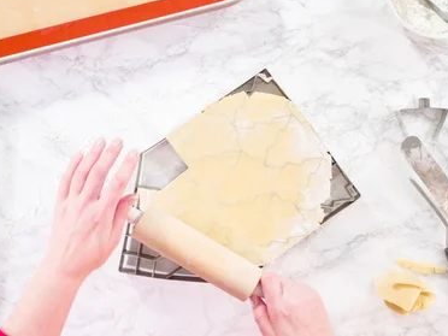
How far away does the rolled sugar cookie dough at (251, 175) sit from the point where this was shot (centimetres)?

Approximately 133.2 cm.

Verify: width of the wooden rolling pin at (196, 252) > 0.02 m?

Yes.

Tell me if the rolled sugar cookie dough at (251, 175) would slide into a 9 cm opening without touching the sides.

No.

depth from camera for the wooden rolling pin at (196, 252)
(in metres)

Approximately 1.233 m.

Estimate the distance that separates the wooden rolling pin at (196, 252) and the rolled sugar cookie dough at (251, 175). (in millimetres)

Approximately 151 mm.

